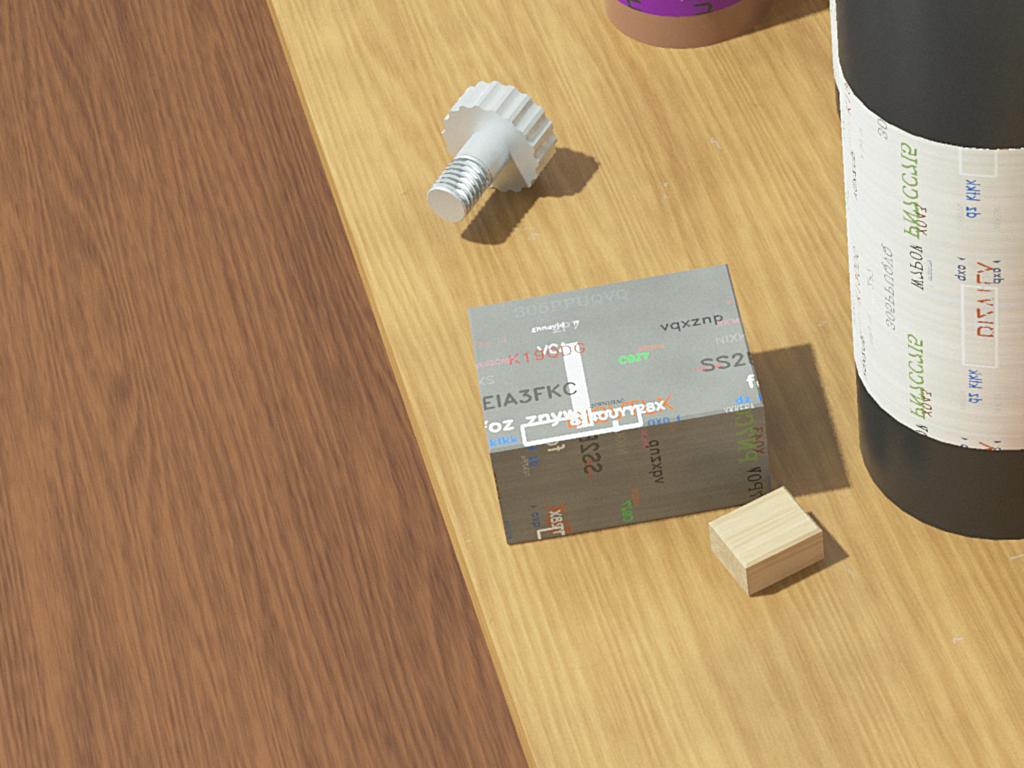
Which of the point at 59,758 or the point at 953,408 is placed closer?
the point at 953,408

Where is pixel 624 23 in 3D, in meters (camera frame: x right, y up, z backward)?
(0.041, 0.133, -1.023)

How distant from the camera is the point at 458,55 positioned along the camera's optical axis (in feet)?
3.383

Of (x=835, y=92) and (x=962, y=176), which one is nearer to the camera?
(x=962, y=176)

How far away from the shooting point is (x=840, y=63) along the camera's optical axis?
2.475 feet

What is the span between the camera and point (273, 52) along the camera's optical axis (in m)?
2.376

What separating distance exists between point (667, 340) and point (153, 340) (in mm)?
1331

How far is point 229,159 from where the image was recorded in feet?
7.490

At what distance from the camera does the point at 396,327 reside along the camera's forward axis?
36.70 inches

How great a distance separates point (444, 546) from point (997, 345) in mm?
1199

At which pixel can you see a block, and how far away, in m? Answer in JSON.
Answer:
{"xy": [766, 540], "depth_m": 0.826}

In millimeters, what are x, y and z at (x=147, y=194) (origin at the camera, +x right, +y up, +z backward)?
(-298, 155, -2265)

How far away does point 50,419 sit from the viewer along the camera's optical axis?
2094 mm

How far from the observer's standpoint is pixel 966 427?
2.631 ft

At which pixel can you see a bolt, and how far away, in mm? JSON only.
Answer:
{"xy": [490, 147], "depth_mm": 952}

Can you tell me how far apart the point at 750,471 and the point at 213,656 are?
1.111m

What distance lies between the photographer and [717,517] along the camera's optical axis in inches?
33.64

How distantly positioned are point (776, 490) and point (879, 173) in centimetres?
12.5

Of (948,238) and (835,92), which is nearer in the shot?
(948,238)
